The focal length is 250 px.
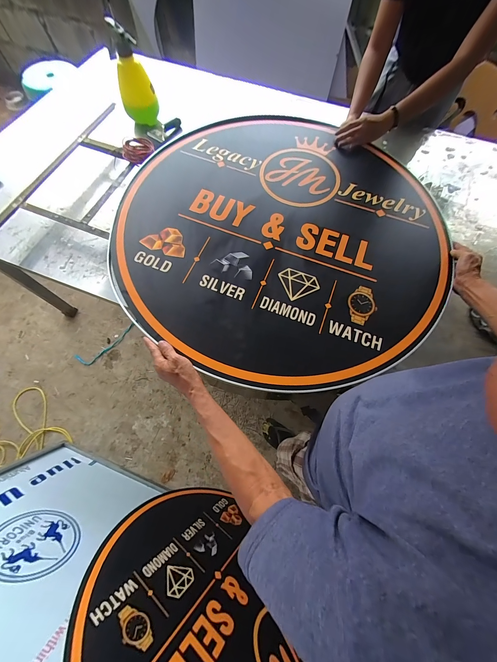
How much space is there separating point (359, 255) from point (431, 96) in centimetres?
66.4

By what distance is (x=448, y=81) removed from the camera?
2.612 feet

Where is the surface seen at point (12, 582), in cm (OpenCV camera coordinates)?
(-63.6, 67.6, 67.0)

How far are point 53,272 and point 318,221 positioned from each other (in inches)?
31.90

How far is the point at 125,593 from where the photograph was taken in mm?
667

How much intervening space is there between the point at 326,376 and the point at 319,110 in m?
1.33

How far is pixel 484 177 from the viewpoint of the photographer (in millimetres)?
1014

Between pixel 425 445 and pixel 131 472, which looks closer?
pixel 425 445

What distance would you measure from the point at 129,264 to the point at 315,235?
481 mm

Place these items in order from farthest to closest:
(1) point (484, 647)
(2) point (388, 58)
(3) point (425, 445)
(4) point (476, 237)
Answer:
(2) point (388, 58), (4) point (476, 237), (3) point (425, 445), (1) point (484, 647)

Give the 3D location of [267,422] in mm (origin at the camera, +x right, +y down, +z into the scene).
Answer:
(103, 487, 1326)

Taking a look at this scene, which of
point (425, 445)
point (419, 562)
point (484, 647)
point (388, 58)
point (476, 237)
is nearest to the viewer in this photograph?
point (484, 647)

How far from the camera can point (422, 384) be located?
1.146 feet

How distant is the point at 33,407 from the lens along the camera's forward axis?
1.34m

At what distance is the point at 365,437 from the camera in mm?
318

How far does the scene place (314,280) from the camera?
0.61 meters

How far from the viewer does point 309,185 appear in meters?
0.73

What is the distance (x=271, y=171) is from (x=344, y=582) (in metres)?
0.87

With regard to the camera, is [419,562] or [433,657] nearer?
[433,657]

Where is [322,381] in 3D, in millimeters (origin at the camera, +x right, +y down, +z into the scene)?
(154, 105, 521)

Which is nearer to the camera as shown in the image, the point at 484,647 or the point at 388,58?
the point at 484,647

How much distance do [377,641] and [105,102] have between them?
1.49m

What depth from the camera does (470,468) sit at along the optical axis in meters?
0.17
